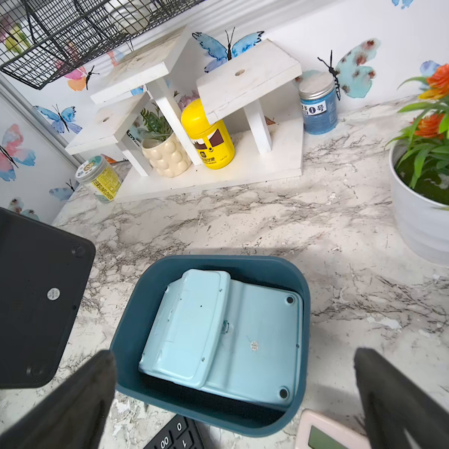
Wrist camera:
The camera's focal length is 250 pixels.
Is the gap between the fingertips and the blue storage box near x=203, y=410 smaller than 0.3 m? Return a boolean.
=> true
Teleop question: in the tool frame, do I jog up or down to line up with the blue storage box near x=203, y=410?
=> down
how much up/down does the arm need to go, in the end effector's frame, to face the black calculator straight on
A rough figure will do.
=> down: 0.23 m
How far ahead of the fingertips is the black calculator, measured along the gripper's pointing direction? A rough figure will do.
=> 0.10 m
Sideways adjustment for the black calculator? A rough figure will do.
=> left: 0.06 m
